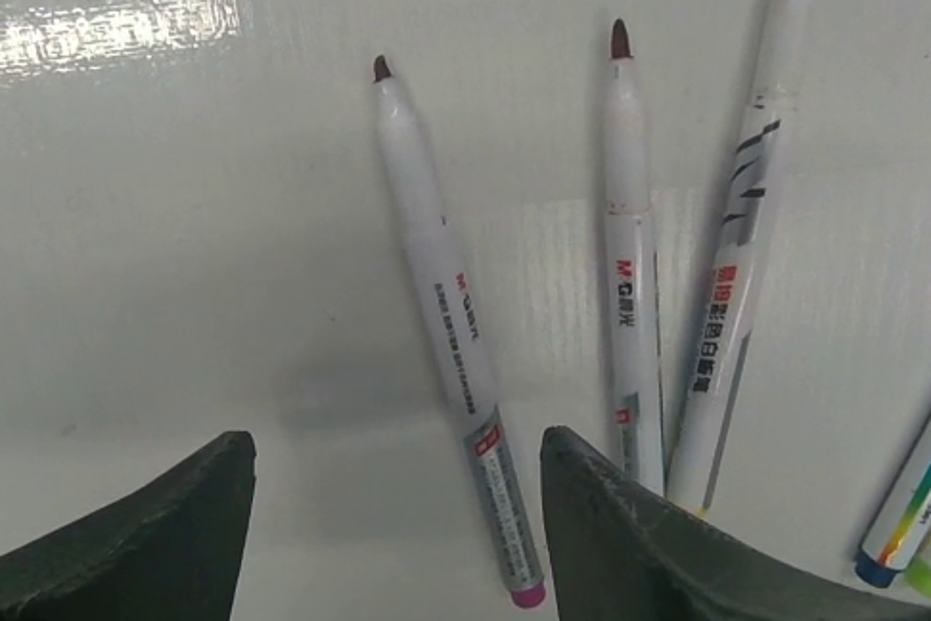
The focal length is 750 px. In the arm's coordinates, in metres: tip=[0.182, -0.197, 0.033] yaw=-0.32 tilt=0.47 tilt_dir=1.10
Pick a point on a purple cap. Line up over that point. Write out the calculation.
Purple cap: at (527, 598)
Spot straight below the gripper: (392, 395)
Error right in the picture ≈ 0.032 m
Error up in the picture ≈ -0.055 m
Picture right, in the arm's axes = (cos(yaw), sin(yaw)) = (cos(-0.32), sin(-0.32)) = (0.949, -0.315)
Picture up, in the arm's axes = (-sin(yaw), cos(yaw)) = (0.315, 0.949)
Move = error right × picture right + error up × picture up = 0.032 × (0.949, -0.315) + (-0.055) × (0.315, 0.949) = (0.013, -0.062) m
Goal = tip + move = (0.182, -0.197) + (0.013, -0.062) = (0.195, -0.259) m
Distance to move = √(0.013² + (-0.062)²) = 0.063 m
Already lined up (within 0.02 m)? 0.063 ≥ 0.02, so no
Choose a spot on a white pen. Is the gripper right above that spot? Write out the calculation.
White pen: at (748, 219)
Spot straight below the gripper: (392, 395)
Error right in the picture ≈ 0.072 m
Error up in the picture ≈ 0.042 m
Picture right, in the arm's axes = (cos(yaw), sin(yaw)) = (cos(-0.32), sin(-0.32)) = (0.949, -0.315)
Picture up, in the arm's axes = (-sin(yaw), cos(yaw)) = (0.315, 0.949)
Move = error right × picture right + error up × picture up = 0.072 × (0.949, -0.315) + 0.042 × (0.315, 0.949) = (0.082, 0.017) m
Goal = tip + move = (0.182, -0.197) + (0.082, 0.017) = (0.264, -0.180) m
Distance to move = √(0.082² + 0.017²) = 0.084 m
Lined up (within 0.02 m)? 0.084 ≥ 0.02, so no
